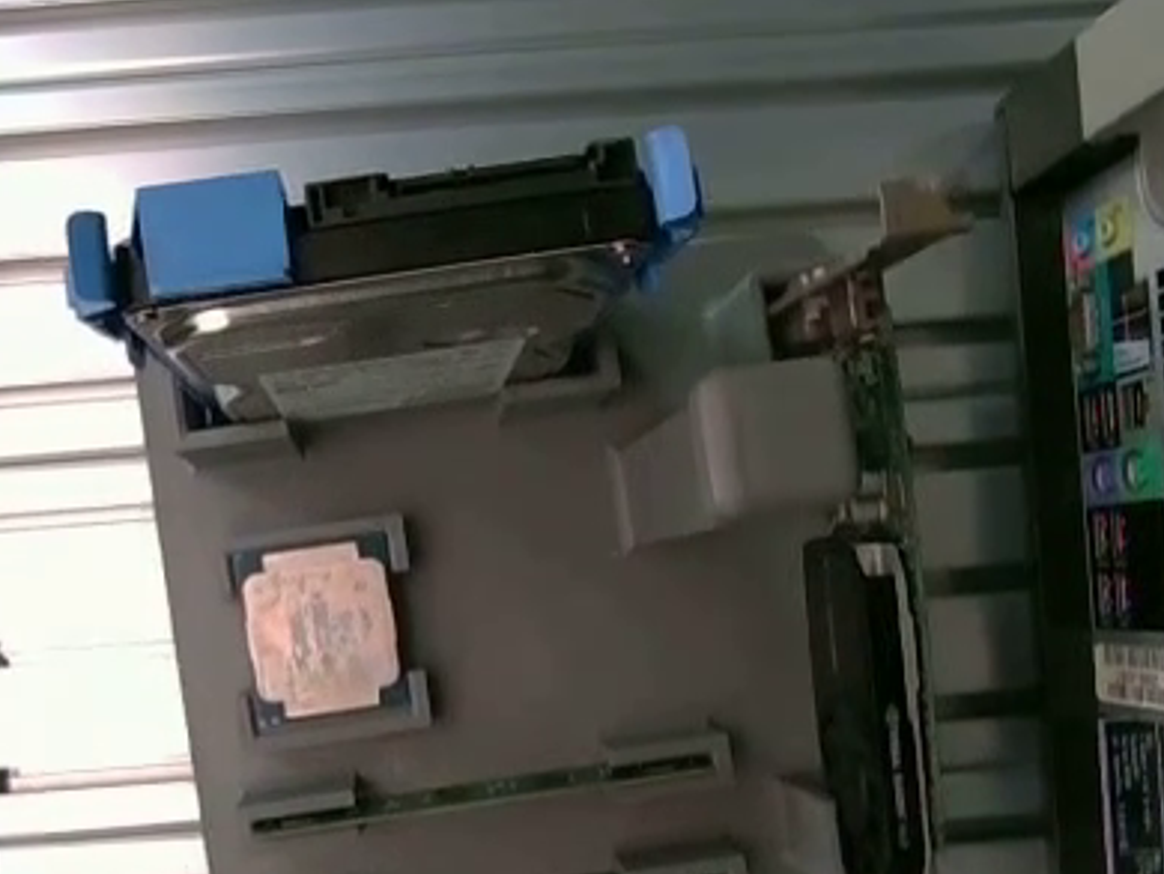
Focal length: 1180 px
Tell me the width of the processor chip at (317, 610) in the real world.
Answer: roughly 0.042 m
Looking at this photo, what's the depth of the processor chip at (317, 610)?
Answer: roughly 0.348 m
